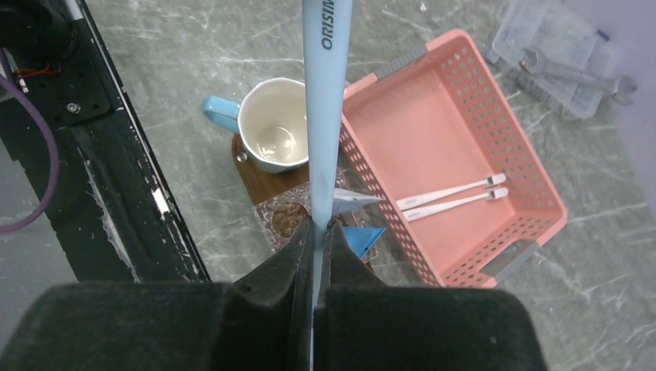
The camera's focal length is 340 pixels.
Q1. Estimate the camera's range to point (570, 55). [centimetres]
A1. 52.1 cm

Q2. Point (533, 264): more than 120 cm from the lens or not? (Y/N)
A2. N

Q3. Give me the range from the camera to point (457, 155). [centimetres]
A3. 50.3 cm

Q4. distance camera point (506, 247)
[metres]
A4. 0.454 m

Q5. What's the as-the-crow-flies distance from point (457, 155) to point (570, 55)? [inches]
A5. 9.7 in

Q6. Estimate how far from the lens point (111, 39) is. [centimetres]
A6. 40.3 cm

